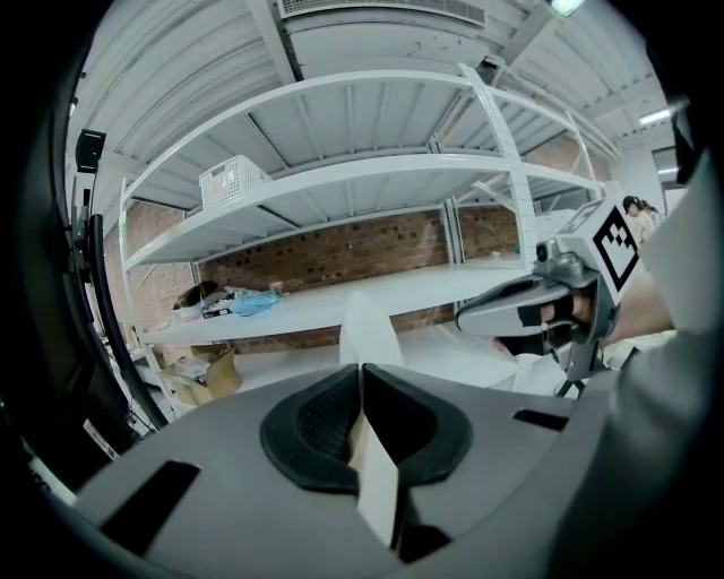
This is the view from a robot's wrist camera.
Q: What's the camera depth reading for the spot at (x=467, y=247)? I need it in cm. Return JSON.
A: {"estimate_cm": 113.3}
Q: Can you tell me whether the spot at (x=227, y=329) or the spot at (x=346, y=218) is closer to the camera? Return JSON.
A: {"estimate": "spot at (x=227, y=329)"}
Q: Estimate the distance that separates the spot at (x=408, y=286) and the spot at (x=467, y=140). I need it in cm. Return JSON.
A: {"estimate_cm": 120.6}
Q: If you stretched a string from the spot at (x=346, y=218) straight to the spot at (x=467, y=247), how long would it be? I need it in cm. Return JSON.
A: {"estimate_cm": 90.3}
